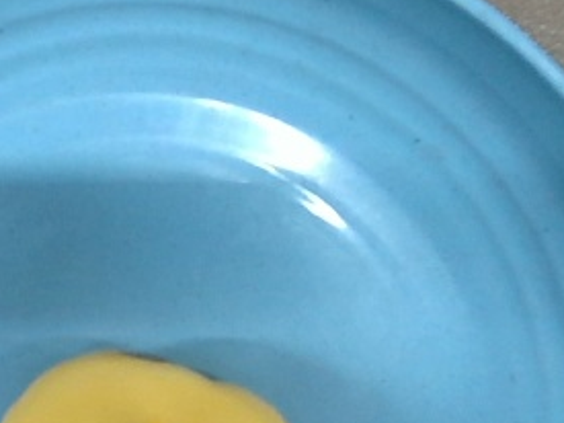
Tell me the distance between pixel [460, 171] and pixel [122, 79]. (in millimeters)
Approx. 65 millimeters
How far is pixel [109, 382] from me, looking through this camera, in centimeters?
Approx. 13.1 centimeters
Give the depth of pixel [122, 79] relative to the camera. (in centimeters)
Approx. 14.9 centimeters
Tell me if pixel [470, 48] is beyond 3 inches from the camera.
Yes
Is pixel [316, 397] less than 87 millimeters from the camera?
No
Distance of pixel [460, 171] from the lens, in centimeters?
Approx. 15.0 centimeters
